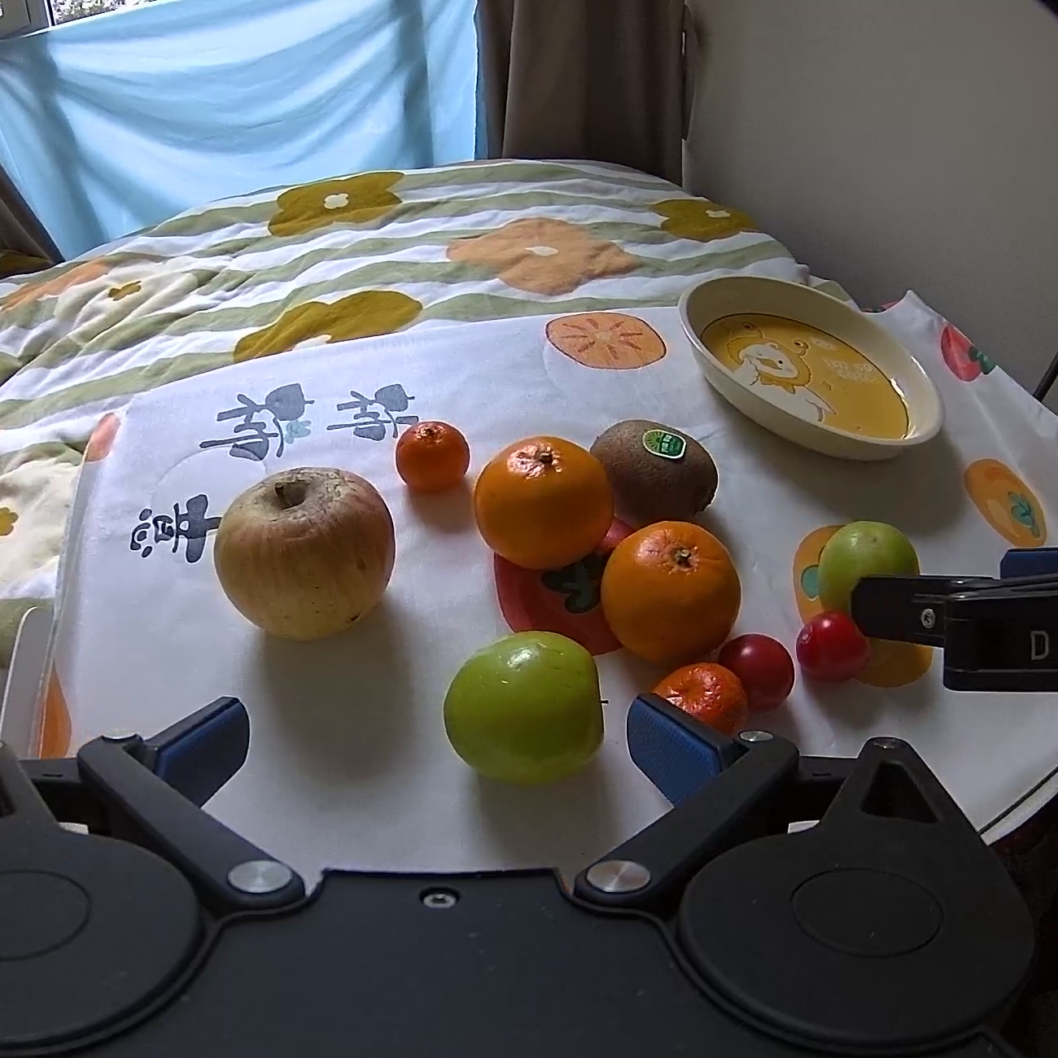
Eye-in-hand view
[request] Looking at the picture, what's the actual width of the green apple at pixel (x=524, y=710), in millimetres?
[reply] Somewhere near 53 millimetres.
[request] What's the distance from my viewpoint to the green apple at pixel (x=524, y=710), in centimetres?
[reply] The depth is 19.0 centimetres.
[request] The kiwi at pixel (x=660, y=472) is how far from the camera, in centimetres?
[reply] Estimated at 26.5 centimetres.
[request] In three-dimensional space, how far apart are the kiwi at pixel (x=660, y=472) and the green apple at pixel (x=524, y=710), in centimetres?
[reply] Around 13.8 centimetres.
